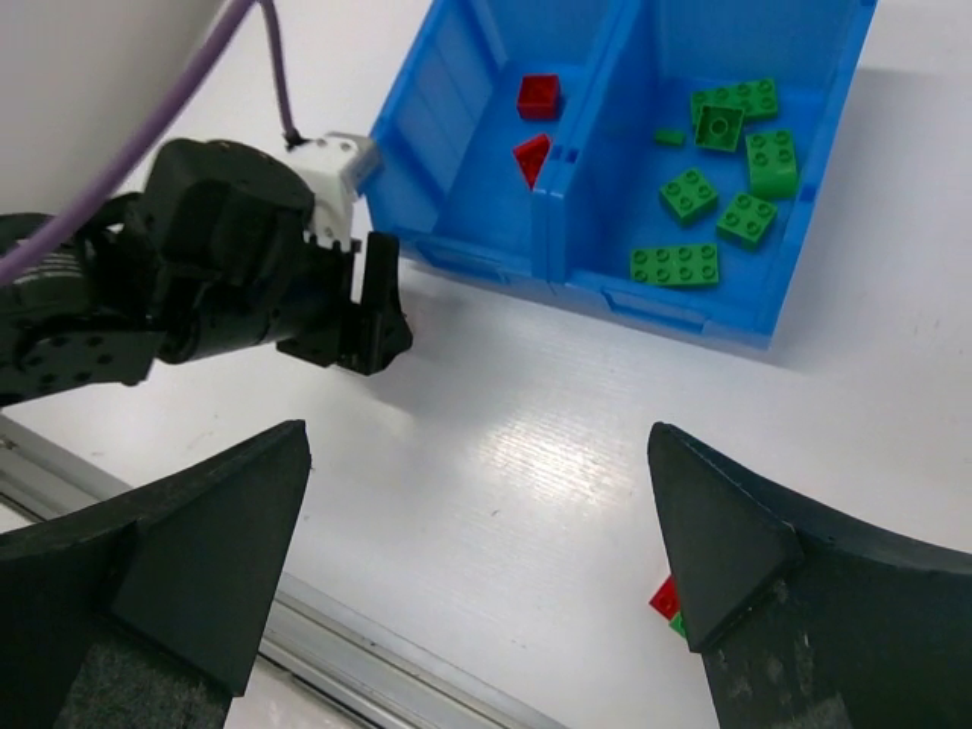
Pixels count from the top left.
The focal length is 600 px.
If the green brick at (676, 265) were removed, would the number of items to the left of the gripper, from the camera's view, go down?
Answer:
no
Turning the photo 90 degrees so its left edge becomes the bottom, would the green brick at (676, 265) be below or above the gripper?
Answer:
above
